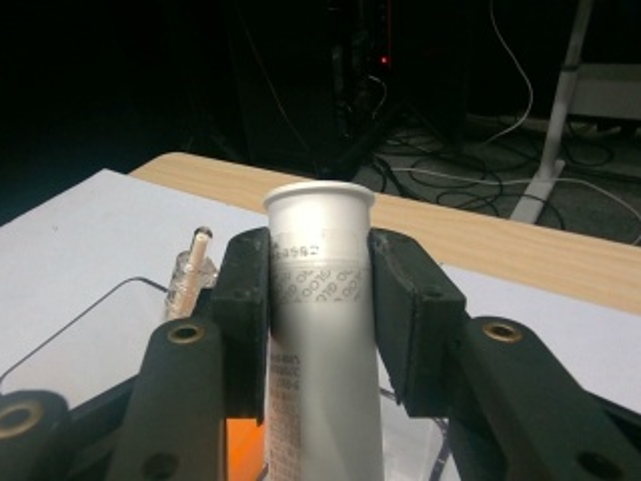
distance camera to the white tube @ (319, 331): 88 millimeters
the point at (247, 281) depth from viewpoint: 78 millimeters
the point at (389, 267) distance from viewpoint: 87 millimeters
